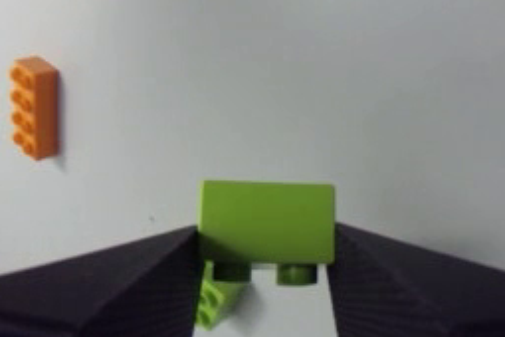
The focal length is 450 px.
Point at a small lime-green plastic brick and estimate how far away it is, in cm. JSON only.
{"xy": [218, 294], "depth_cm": 19.3}
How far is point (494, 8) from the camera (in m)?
0.119
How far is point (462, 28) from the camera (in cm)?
12.7
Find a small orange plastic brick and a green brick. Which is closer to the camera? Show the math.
Small orange plastic brick: pixel (34, 76), depth ~ 25.3 cm
Green brick: pixel (268, 221), depth ~ 10.3 cm
Compare the depths: 10.3 < 25.3
Closer to the camera: green brick
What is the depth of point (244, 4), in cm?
17.2
